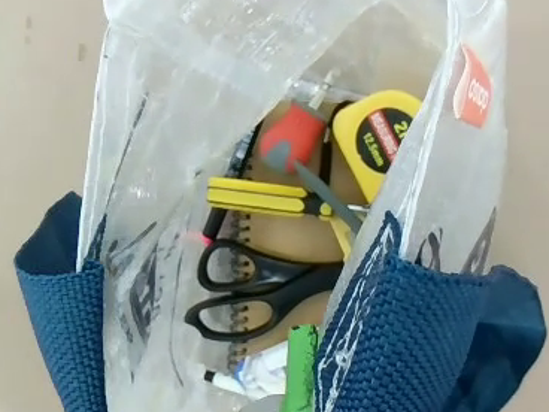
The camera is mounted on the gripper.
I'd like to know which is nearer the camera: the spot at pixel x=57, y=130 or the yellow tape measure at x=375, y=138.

the yellow tape measure at x=375, y=138

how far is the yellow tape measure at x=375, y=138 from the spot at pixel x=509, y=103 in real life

9.6 cm

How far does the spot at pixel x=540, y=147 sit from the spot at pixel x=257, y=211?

19.6 cm

